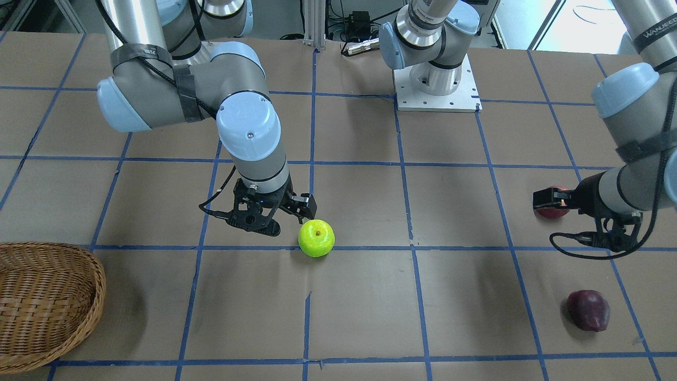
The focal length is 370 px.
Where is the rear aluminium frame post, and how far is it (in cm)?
(314, 36), 116.0 cm
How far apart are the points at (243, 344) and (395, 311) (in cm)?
32.3
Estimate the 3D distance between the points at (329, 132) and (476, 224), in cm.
45.7
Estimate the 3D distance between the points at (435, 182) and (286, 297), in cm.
46.8
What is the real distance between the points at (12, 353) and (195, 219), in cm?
40.8
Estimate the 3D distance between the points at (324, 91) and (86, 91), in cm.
68.2
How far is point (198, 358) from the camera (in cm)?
72.6
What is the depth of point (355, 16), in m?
2.279
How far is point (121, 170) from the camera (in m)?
0.935
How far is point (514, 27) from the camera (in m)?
2.569
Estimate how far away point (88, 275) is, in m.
0.770
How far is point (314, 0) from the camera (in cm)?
105.9
